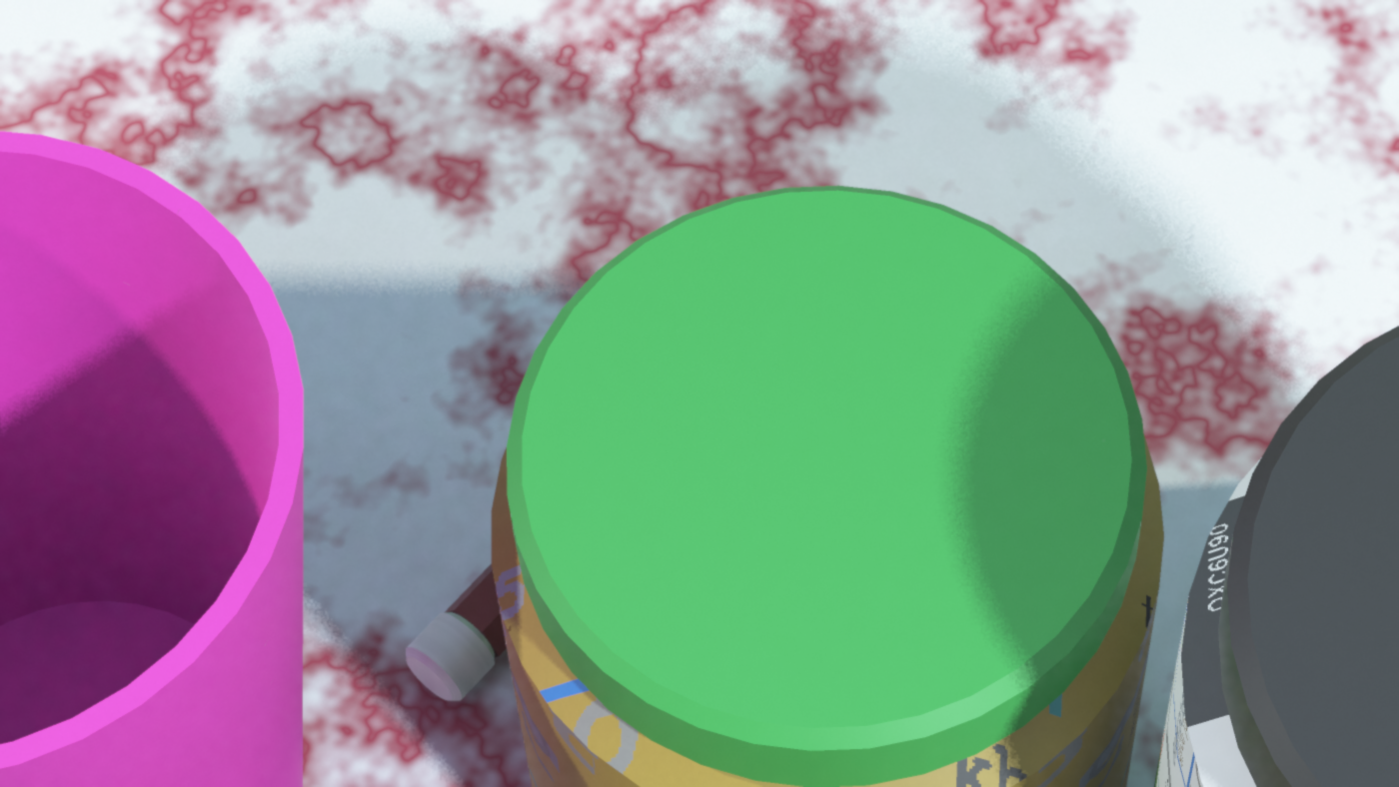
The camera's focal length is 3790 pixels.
Prompt: How much more distant from the viewpoint is pixel (1173, 38) than the jar located at (827, 511) in meters? Digits only.
Response: 0.149

Prompt: How much more distant from the viewpoint is pixel (488, 553) than pixel (823, 281) in meters? Digits only.
Response: 0.092

Prompt: What is the direct line distance between the jar located at (827, 511) and pixel (1173, 38) in meters? Digits only.
Response: 0.176

Prompt: Find the distance between pixel (1158, 545) and the camera. Give it in meters. Digits only.
Response: 0.475

Prompt: Give me the range from the camera to pixel (594, 426). Give it in meters. Digits only.
Response: 0.464

Prompt: what depth is pixel (736, 575) at
Give it in meters. Digits only.
Response: 0.453

Prompt: Please tell me the depth of pixel (983, 546) as seen from the camera. Give it in meters. Digits only.
Response: 0.454

